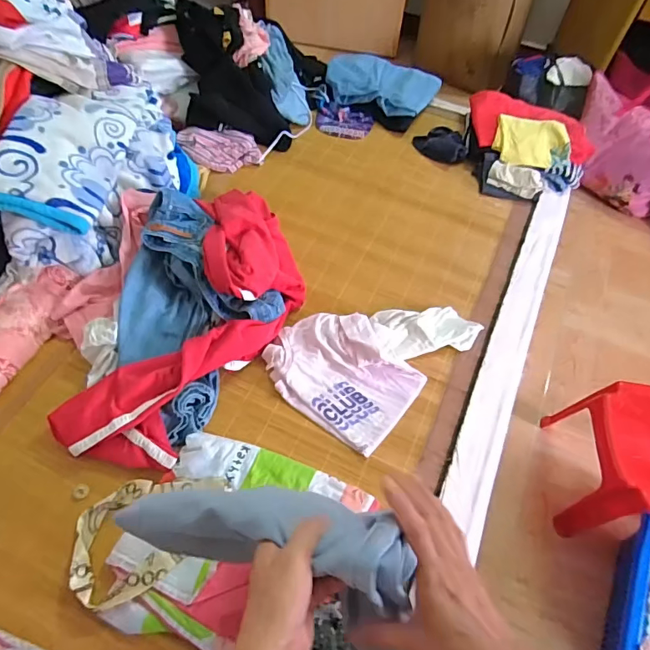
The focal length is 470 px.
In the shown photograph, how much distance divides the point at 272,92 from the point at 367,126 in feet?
0.93

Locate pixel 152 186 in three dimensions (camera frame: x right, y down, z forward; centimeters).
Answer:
(-36.8, -29.5, 99.4)

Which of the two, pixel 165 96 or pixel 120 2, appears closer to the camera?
pixel 120 2

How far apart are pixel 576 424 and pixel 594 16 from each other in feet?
5.32

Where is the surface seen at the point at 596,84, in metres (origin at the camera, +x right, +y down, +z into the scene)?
(1.052, -0.930, 1.803)

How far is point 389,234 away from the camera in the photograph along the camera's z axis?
1.10 metres

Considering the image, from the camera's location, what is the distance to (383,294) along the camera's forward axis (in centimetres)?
100.2

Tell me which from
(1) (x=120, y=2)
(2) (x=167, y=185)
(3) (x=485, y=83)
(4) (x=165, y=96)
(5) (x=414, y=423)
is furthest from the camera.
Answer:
(3) (x=485, y=83)

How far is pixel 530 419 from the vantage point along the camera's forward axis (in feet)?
4.73

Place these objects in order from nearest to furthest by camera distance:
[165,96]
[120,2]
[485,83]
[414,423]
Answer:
[414,423]
[120,2]
[165,96]
[485,83]

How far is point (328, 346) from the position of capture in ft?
2.96

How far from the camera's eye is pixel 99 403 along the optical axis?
80.2cm

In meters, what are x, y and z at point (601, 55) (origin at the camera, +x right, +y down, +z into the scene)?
(1.118, -1.091, 1.886)

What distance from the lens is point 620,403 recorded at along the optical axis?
3.596 ft

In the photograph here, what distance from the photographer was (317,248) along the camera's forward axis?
1082 millimetres

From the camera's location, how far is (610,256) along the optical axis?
1.85 metres

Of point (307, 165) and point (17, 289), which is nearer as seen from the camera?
point (17, 289)

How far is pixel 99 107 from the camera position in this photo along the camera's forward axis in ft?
3.15

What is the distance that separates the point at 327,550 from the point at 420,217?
90.7cm

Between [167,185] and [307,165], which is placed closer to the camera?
[167,185]

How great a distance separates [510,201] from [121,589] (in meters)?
1.14

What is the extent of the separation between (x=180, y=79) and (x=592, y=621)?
171.6 centimetres

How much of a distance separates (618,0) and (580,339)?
4.219ft
